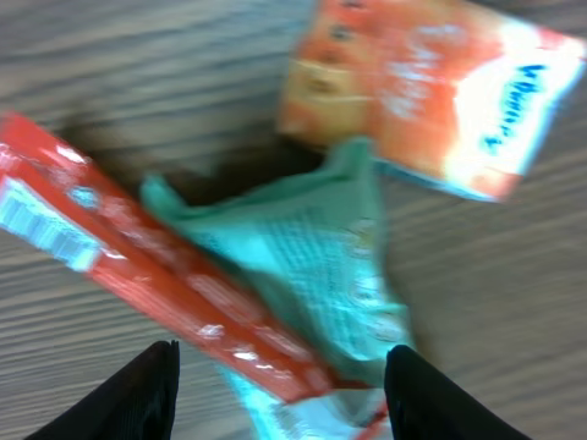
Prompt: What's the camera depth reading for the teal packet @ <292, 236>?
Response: About 119 millimetres.

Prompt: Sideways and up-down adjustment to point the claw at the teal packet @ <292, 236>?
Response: Right 2 millimetres; up 17 millimetres.

